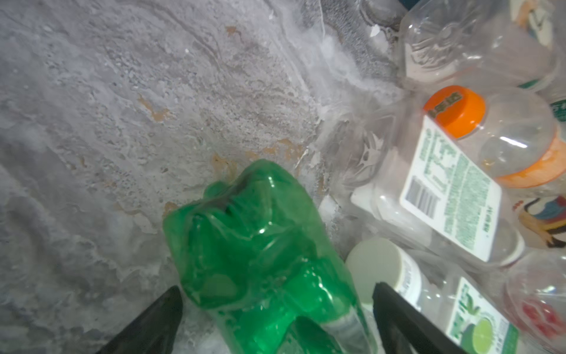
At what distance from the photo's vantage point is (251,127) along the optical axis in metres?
0.118

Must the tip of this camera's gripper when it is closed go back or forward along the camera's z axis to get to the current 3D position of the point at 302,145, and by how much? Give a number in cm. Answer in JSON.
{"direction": "forward", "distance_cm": 3.6}

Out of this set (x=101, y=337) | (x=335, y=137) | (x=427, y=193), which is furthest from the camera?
(x=335, y=137)

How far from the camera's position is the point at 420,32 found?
0.144 metres

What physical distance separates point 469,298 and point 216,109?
0.188 metres

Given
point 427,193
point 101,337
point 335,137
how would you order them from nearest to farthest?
point 101,337, point 427,193, point 335,137

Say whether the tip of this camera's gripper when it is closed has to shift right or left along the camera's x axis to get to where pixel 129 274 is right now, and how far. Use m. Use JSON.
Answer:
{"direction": "left", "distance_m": 0.069}

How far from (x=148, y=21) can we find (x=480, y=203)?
22.2cm

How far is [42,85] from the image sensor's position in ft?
0.277

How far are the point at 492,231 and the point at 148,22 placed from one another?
0.236 m

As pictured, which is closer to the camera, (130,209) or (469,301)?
(130,209)

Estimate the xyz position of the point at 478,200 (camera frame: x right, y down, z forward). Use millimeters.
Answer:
(134, 11, 132)

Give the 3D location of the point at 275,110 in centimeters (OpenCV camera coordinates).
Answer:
(-0.1, -4.2, 12.4)

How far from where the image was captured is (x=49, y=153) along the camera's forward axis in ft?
0.278

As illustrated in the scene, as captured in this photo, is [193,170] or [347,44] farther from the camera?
[347,44]

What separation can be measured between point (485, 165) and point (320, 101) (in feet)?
0.406

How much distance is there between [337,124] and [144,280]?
14.3cm

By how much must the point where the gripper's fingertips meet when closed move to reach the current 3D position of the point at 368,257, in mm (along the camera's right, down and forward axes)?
(56, -8, 27)

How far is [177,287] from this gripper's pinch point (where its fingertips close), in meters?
0.048

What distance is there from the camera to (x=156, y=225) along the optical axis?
3.89 inches

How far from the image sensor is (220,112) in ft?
0.365

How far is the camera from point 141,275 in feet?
0.315

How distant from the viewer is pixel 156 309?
7.7 cm

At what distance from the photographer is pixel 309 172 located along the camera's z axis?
0.431 feet

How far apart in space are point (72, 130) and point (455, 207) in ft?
0.683

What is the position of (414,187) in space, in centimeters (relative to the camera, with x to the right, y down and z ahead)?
(7.4, 0.2, 10.6)
